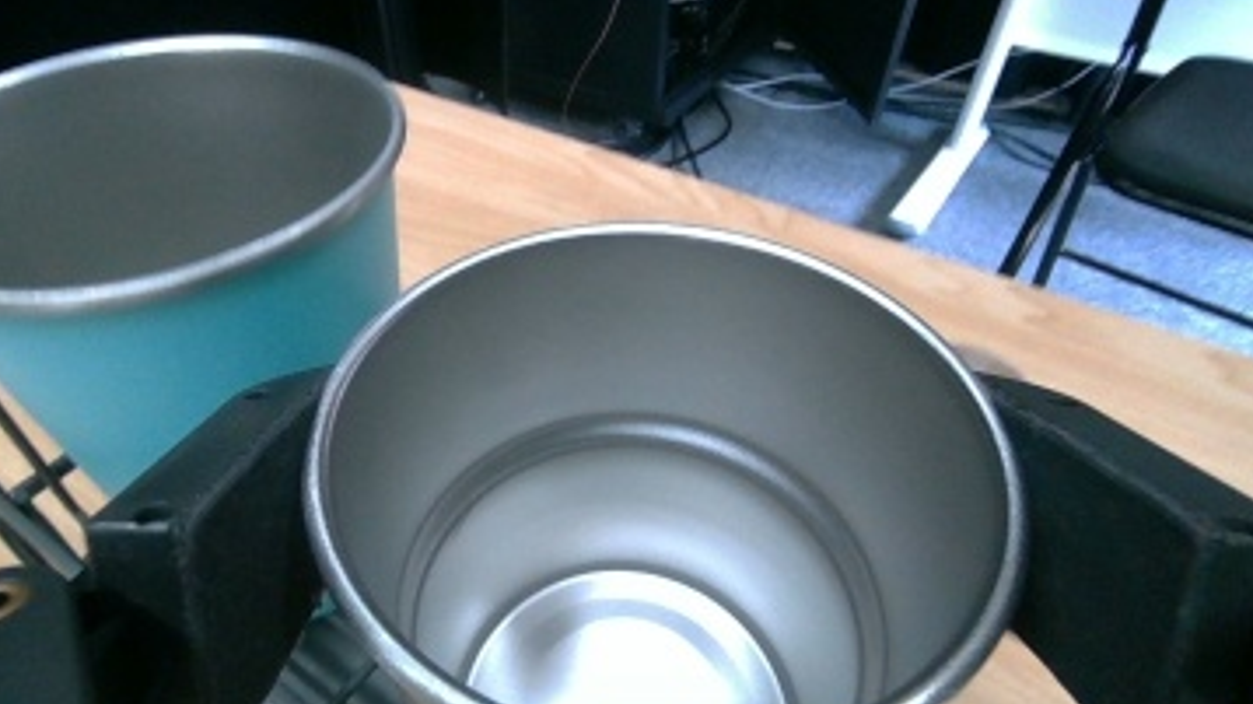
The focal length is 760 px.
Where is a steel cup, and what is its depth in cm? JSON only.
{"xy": [666, 537], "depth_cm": 13.7}
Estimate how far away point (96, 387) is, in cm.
11.1
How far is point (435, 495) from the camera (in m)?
0.112
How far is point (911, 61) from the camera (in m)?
1.847
